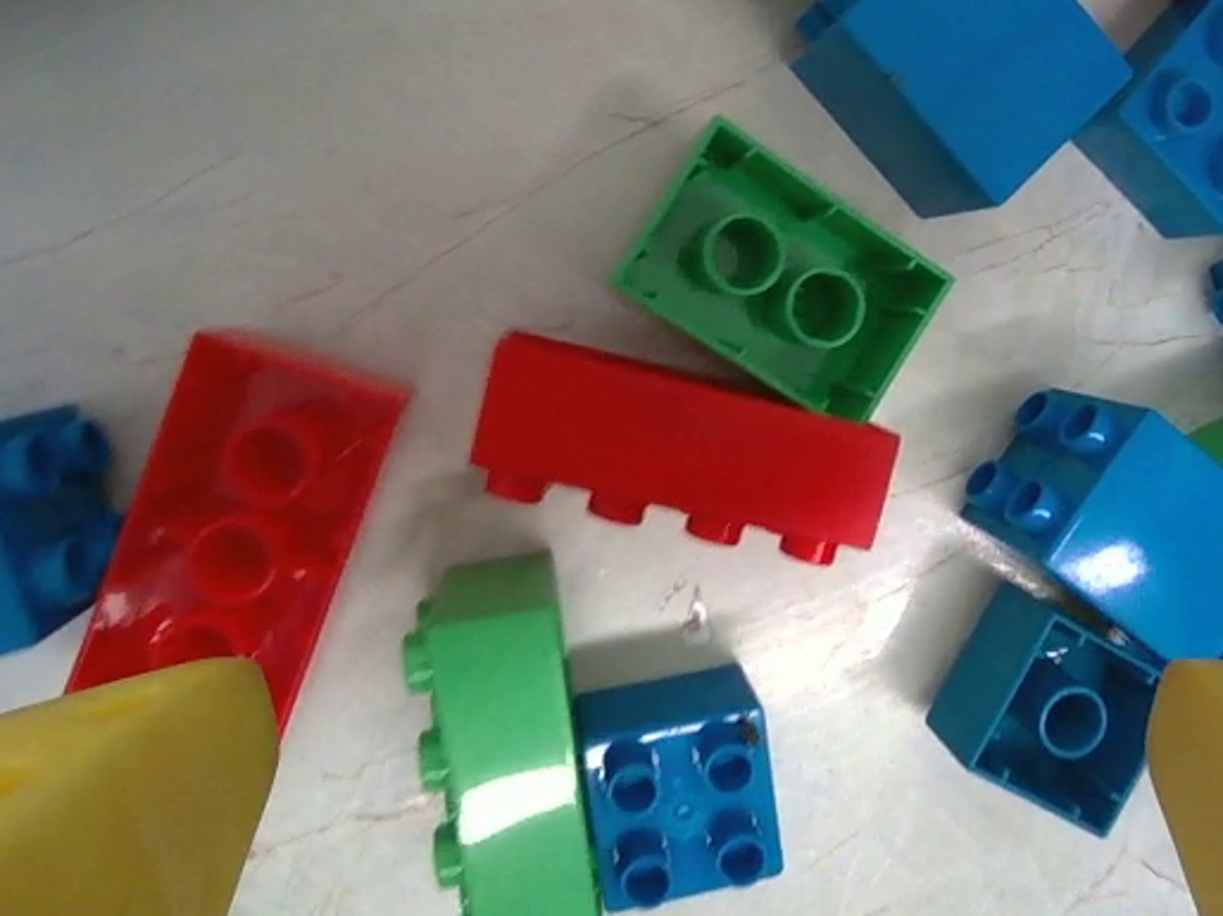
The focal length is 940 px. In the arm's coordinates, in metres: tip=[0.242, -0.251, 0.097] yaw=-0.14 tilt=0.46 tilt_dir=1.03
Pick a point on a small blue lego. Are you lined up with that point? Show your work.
Small blue lego: pixel (681, 783)
Going straight down, the gripper lands at: (626, 535)
Gap right in the image ≈ 0.007 m
Gap up in the image ≈ -0.038 m
Image right, in the arm's axes = (cos(yaw), sin(yaw)) = (cos(-0.14), sin(-0.14)) = (0.990, -0.140)
Image up, in the arm's axes = (-sin(yaw), cos(yaw)) = (0.140, 0.990)
Move = gap right · image right + gap up · image up = 0.007 · (0.990, -0.140) + (-0.038) · (0.140, 0.990) = (0.002, -0.039) m
Target = tip + move = (0.242, -0.251) + (0.002, -0.039) = (0.244, -0.290) m
Distance to move = √(0.002² + (-0.039)²) = 0.039 m
Lined up (within 0.02 m)? 0.039 ≥ 0.02, so no
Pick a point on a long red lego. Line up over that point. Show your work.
Long red lego: pixel (681, 450)
Going straight down, the gripper lands at: (626, 535)
Gap right in the image ≈ 0.005 m
Gap up in the image ≈ 0.020 m
Image right, in the arm's axes = (cos(yaw), sin(yaw)) = (cos(-0.14), sin(-0.14)) = (0.990, -0.140)
Image up, in the arm's axes = (-sin(yaw), cos(yaw)) = (0.140, 0.990)
Move = gap right · image right + gap up · image up = 0.005 · (0.990, -0.140) + 0.020 · (0.140, 0.990) = (0.008, 0.019) m
Target = tip + move = (0.242, -0.251) + (0.008, 0.019) = (0.250, -0.232) m
Distance to move = √(0.008² + 0.019²) = 0.021 m
Lined up already (within 0.02 m)? 0.021 ≥ 0.02, so no
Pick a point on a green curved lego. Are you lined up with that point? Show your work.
Green curved lego: pixel (507, 733)
Going straight down, the gripper lands at: (626, 535)
Gap right in the image ≈ -0.021 m
Gap up in the image ≈ -0.022 m
Image right, in the arm's axes = (cos(yaw), sin(yaw)) = (cos(-0.14), sin(-0.14)) = (0.990, -0.140)
Image up, in the arm's axes = (-sin(yaw), cos(yaw)) = (0.140, 0.990)
Move = gap right · image right + gap up · image up = -0.021 · (0.990, -0.140) + (-0.022) · (0.140, 0.990) = (-0.024, -0.019) m
Target = tip + move = (0.242, -0.251) + (-0.024, -0.019) = (0.218, -0.270) m
Distance to move = √((-0.024)² + (-0.019)²) = 0.031 m
Lined up (within 0.02 m)? 0.031 ≥ 0.02, so no
